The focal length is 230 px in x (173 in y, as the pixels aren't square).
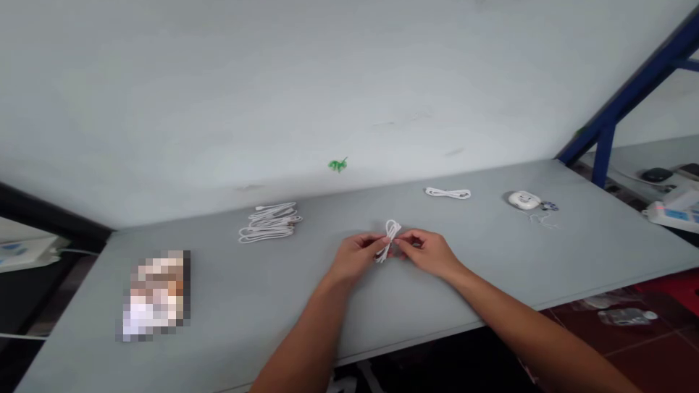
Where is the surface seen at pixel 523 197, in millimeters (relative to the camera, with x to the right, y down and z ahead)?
(379, 3, 465)

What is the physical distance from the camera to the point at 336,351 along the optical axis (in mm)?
307

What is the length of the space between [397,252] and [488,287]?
15.9 centimetres

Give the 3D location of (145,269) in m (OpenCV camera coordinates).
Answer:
(-0.356, 0.172, 0.449)

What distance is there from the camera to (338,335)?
316 millimetres

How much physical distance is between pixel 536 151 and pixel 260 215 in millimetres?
743

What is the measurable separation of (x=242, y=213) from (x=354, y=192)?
26.0 centimetres

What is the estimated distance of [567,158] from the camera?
0.58 metres

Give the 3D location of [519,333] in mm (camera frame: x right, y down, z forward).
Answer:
(224, 240, 271)

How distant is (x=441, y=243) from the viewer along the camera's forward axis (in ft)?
1.15

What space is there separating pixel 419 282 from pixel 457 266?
107mm

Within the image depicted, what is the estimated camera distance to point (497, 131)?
1.881 feet

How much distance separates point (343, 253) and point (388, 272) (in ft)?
0.39

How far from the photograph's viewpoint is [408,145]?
1.949 ft

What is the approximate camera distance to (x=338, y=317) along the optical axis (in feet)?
1.05

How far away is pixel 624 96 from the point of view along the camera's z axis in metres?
0.43

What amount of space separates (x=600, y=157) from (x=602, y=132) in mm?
78

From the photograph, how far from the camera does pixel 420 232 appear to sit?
1.213 ft
